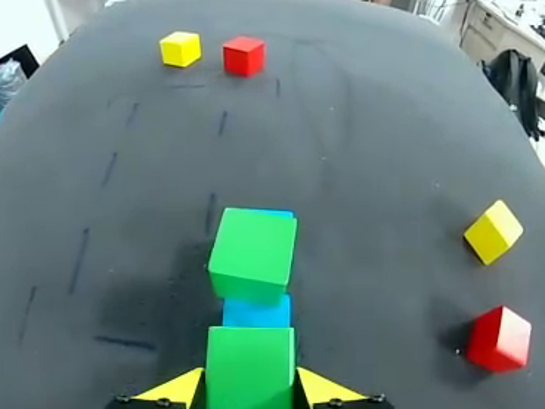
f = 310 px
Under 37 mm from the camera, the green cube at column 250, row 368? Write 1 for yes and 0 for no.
0

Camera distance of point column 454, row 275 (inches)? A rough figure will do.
About 7 in

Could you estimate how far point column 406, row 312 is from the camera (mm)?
About 168 mm

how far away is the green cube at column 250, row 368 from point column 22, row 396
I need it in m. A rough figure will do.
About 0.16 m

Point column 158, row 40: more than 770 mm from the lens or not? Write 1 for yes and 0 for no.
0

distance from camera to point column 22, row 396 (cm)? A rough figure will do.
About 11 cm

